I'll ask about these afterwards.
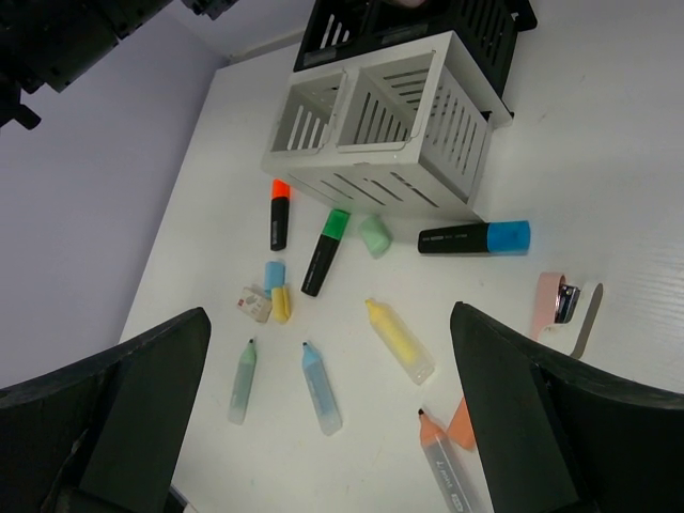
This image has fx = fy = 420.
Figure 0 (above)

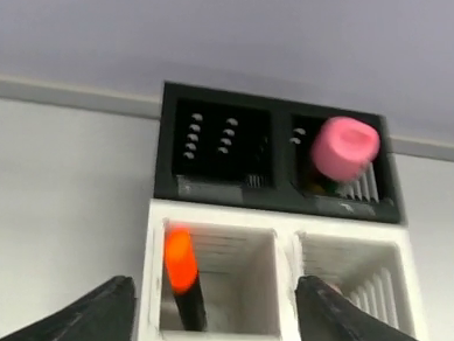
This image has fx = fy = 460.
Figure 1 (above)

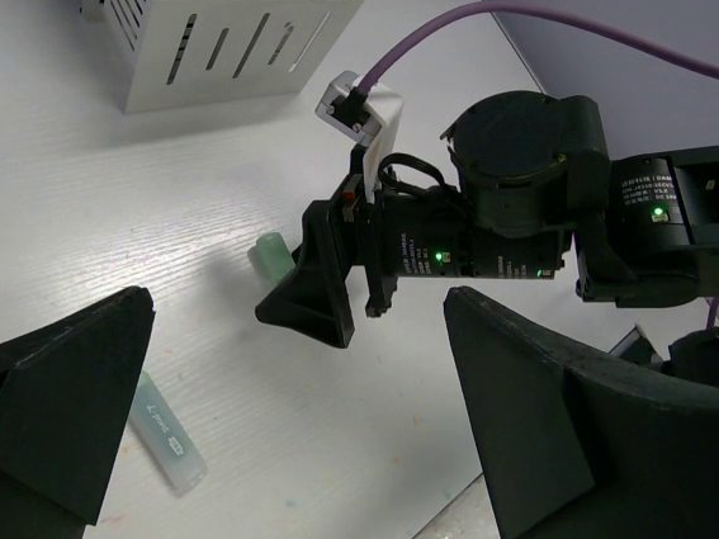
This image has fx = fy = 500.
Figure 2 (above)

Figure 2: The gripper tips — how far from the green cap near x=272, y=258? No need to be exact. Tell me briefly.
approx 26 centimeters

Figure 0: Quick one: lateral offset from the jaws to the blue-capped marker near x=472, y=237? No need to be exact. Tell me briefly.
Something like 12 centimeters right.

